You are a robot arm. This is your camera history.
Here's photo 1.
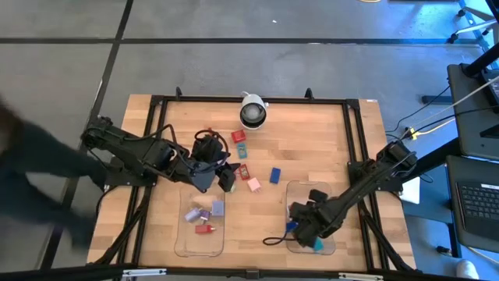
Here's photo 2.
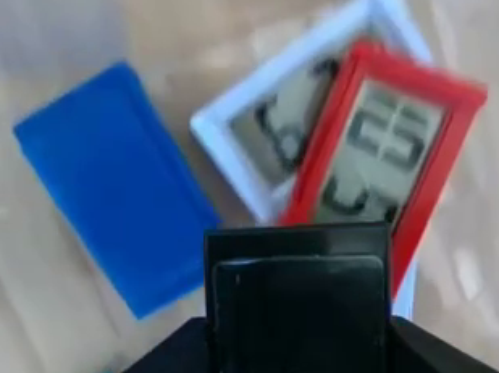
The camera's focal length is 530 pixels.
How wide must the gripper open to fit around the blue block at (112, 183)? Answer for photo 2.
3.4 cm
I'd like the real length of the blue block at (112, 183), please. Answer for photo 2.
6.1 cm
